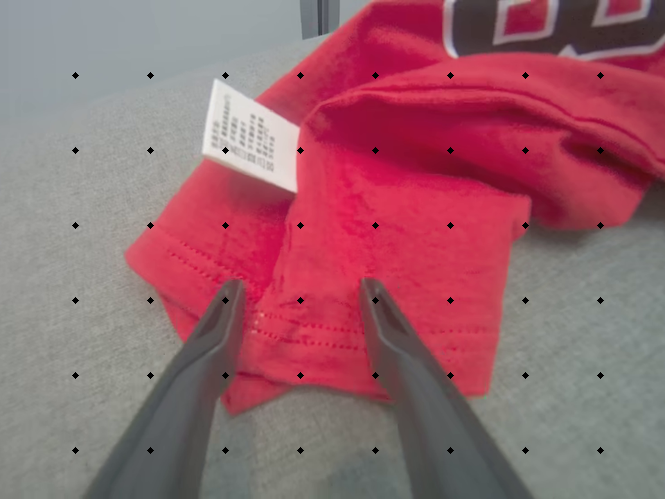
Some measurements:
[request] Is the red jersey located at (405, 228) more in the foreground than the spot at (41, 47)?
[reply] Yes.
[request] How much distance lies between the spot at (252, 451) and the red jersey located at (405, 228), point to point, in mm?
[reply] 76mm.
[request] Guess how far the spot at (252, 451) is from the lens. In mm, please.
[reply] 91mm.
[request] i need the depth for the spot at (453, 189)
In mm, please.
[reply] 110mm.
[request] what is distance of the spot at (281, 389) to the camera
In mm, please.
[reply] 98mm.
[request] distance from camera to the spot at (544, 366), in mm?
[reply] 105mm.
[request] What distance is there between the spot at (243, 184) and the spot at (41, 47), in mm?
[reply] 508mm.
